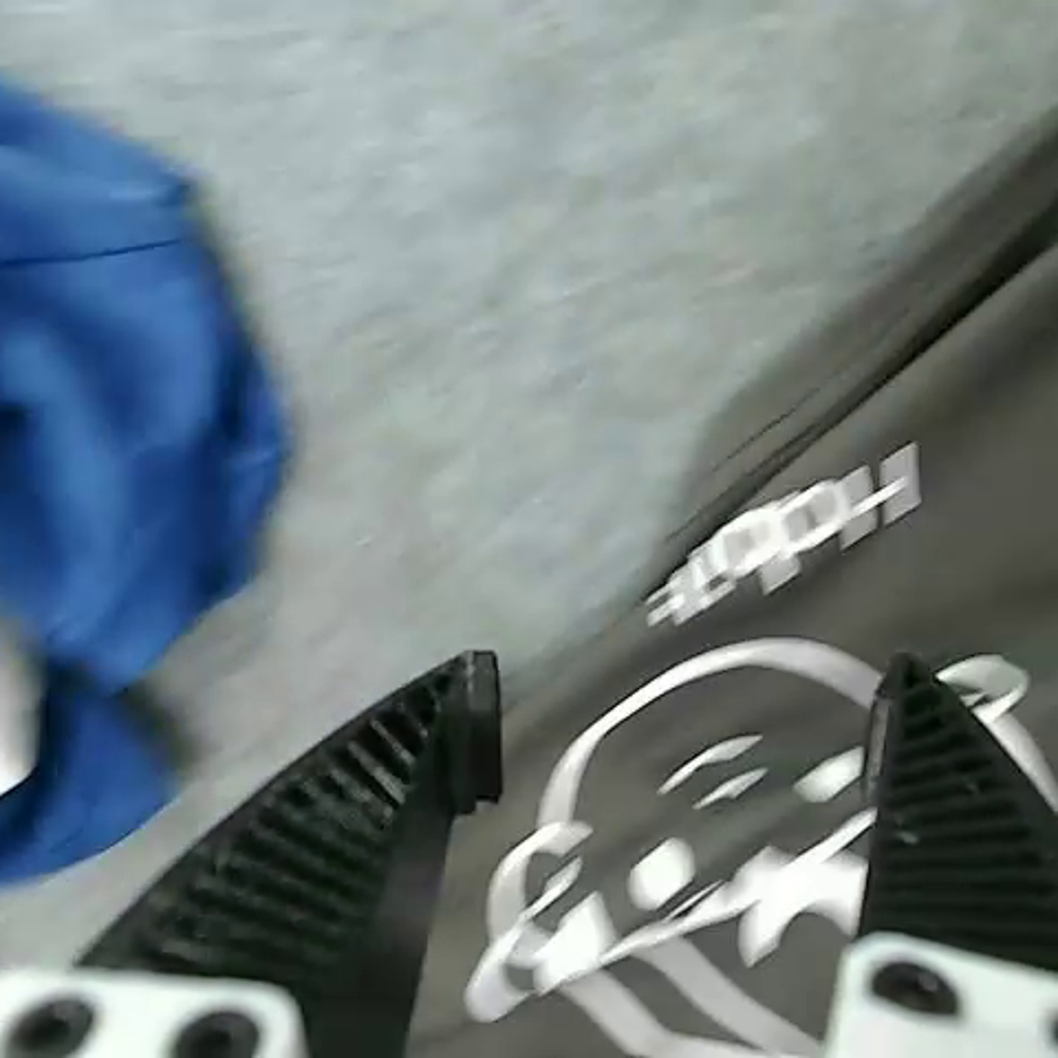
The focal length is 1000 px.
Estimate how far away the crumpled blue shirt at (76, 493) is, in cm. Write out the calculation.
True size ≈ 19.0 cm
Edges: (76, 117), (76, 862)
Size in the image = 862 - 117 = 745 px
Distance from the camera = focal length * true size / size in the image = 1000 * 19.0 / 745 = 25.5 cm
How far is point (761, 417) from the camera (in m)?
0.255
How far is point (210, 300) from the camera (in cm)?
26.0
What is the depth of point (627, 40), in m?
0.251
